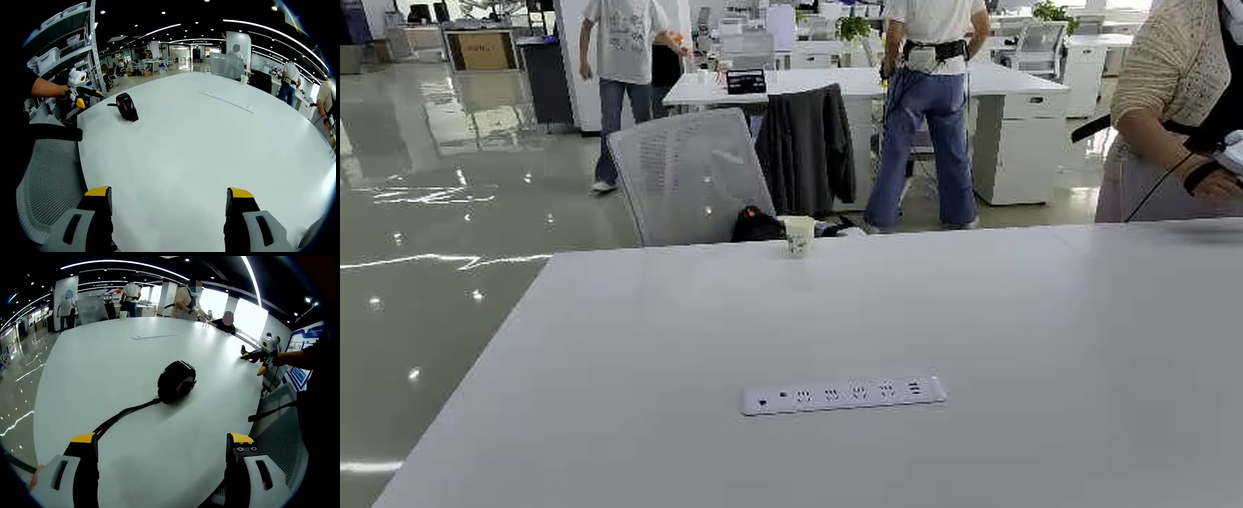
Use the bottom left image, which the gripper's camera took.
Q1. need width of the black round-cased tape measure near 176,380
Use inches.
A1. 3.9 inches.

Q2. Range to the black round-cased tape measure near 176,380, in inches?
A2. 8.3 inches.

Q3. How far off is the white workbench near 105,372 from whoever took this picture, in inches?
A3. 11.7 inches.

